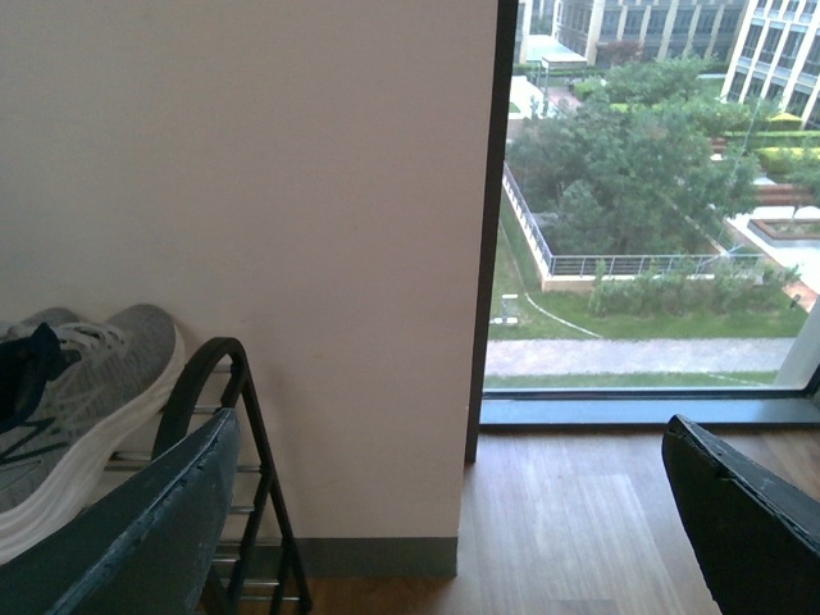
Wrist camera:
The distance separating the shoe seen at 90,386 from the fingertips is 41.4 cm.
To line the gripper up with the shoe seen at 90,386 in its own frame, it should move 27.0 cm left and 18.8 cm down.
